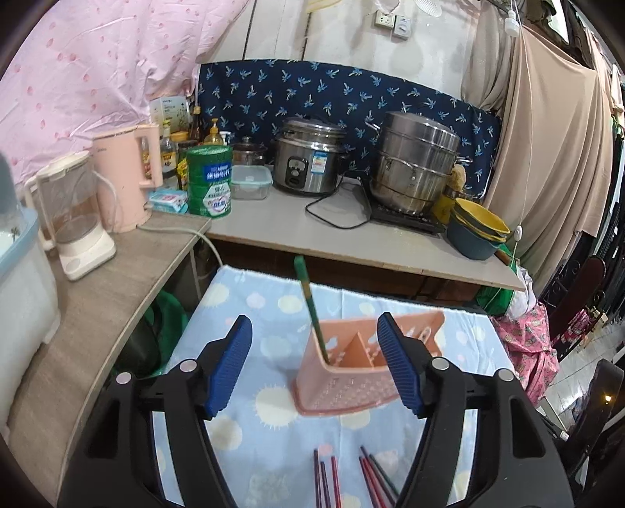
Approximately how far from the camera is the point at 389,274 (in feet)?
2.38

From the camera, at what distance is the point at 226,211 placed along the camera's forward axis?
63.4 cm

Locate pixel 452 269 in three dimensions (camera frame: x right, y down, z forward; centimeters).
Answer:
(40.7, 4.6, 62.1)

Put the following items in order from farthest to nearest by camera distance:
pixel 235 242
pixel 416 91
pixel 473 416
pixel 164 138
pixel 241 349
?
pixel 416 91, pixel 164 138, pixel 235 242, pixel 473 416, pixel 241 349

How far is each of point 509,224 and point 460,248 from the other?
551 mm

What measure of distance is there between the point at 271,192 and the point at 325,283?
0.37 m

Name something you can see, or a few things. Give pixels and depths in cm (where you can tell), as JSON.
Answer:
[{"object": "counter", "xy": [352, 235], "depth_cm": 67.0}, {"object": "green tin", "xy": [209, 180], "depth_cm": 54.1}, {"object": "rice cooker", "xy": [309, 160], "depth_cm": 74.5}, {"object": "pink perforated utensil basket", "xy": [352, 375], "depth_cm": 20.3}, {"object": "wooden side shelf", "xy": [117, 289], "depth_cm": 31.9}, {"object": "green chopstick", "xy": [311, 309]}]

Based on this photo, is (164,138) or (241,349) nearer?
(241,349)

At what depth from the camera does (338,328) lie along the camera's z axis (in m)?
0.25

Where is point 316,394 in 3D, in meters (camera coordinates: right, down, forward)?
(0.004, 0.156, 0.235)

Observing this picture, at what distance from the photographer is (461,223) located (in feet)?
2.22

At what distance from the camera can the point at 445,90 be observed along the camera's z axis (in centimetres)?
85.6

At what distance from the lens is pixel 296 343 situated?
0.37 meters

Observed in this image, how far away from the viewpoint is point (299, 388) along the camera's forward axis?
26.9cm

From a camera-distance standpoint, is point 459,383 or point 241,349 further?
point 241,349

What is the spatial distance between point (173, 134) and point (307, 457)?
1.09 meters

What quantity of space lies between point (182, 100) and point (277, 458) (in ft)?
4.05

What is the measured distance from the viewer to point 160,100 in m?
0.66
